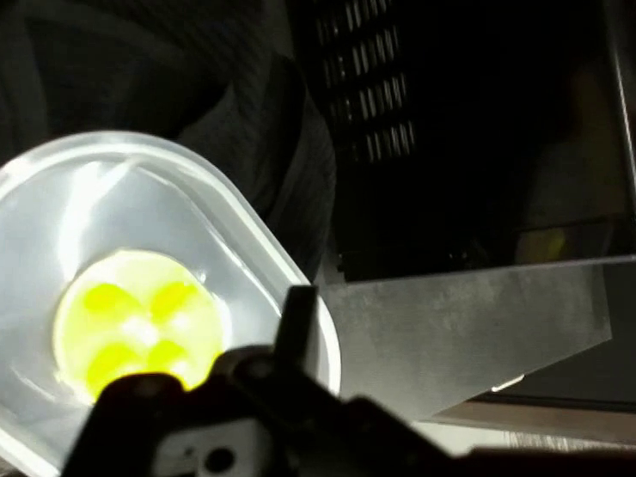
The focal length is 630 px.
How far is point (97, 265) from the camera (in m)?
0.376
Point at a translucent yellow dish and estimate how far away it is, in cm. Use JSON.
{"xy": [137, 314], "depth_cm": 39.0}
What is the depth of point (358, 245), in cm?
59.8
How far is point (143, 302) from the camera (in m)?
0.395
